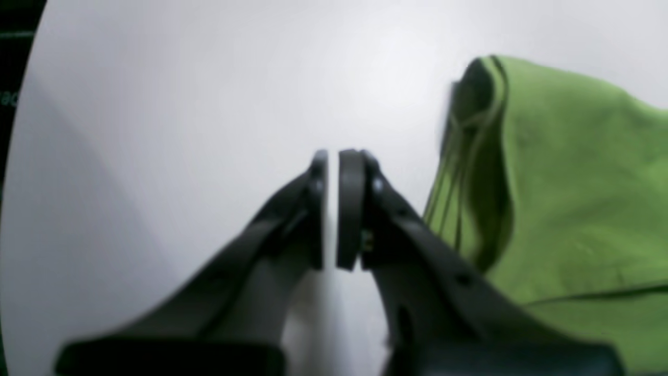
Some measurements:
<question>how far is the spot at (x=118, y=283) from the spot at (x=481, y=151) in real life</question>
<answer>7.8 inches</answer>
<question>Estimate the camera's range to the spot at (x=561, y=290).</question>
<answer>5.4 inches, roughly.</answer>
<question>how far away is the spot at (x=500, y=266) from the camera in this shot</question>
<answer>5.1 inches from the camera.</answer>
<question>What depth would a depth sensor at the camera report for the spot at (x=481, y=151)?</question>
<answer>5.1 inches, roughly.</answer>
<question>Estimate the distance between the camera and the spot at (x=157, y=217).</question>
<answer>Maybe 5.9 inches.</answer>
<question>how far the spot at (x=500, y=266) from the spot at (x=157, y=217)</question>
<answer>Somewhere around 6.8 inches.</answer>
